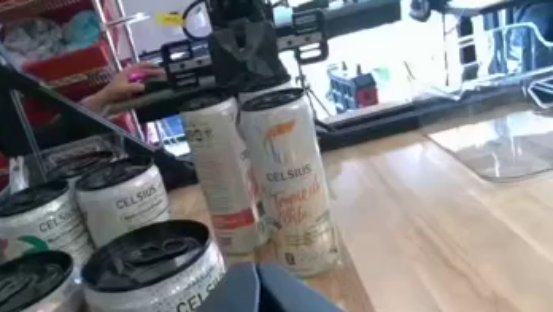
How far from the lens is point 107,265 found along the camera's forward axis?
197 mm

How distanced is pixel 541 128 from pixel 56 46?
2486mm

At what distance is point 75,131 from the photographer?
2.530 feet

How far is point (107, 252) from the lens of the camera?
208 millimetres

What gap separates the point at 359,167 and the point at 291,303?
1.933ft

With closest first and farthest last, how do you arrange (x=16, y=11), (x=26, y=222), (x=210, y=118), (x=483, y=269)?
(x=26, y=222) → (x=483, y=269) → (x=210, y=118) → (x=16, y=11)

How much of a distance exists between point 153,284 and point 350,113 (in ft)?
2.242

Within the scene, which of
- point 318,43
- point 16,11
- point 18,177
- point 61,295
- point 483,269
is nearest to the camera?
point 61,295

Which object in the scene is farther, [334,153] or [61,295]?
[334,153]

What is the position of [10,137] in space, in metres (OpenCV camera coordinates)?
(-0.389, -0.028, 0.715)

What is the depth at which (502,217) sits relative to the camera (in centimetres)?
47.5

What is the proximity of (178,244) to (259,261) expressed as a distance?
295mm

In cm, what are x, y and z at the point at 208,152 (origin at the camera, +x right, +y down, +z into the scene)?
(-6.5, -0.3, 48.6)

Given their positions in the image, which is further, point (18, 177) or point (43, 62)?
point (43, 62)

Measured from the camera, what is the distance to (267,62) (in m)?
0.533

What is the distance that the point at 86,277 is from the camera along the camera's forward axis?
0.627 ft

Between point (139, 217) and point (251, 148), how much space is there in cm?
14.1

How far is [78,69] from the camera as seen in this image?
267.5cm

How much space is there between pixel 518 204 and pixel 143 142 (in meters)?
0.502

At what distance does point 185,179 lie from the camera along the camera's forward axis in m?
0.769

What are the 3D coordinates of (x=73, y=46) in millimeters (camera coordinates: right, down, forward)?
(-1053, -565, 2613)

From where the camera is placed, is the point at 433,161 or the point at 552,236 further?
the point at 433,161

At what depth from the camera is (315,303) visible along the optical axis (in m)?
0.084
